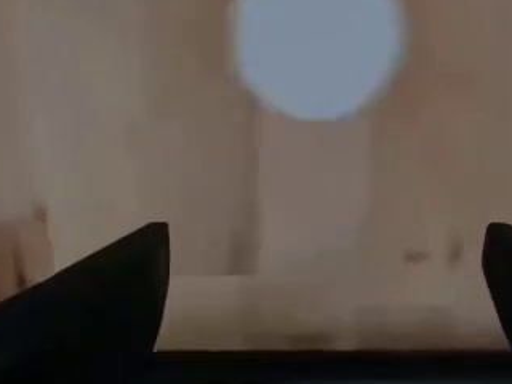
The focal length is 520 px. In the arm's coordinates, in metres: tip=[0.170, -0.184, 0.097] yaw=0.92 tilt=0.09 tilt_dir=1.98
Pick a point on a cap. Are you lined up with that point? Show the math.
Cap: at (317, 32)
Going straight down, the gripper lands at: (302, 131)
Error right in the image ~ 0.000 m
Error up in the image ~ 0.043 m
Image right, in the arm's axes = (cos(yaw), sin(yaw)) = (cos(0.92), sin(0.92)) = (0.606, 0.796)
Image up, in the arm's axes = (-sin(yaw), cos(yaw)) = (-0.796, 0.606)
Move = error right * image right + error up * image up = 0.000 * (0.606, 0.796) + 0.043 * (-0.796, 0.606) = (-0.034, 0.026) m
Target = tip + move = (0.170, -0.184) + (-0.034, 0.026) = (0.136, -0.158) m
Distance to move = sqrt((-0.034)**2 + 0.026**2) = 0.043 m
Lined up (within 0.02 m)? 0.043 >= 0.02, so no
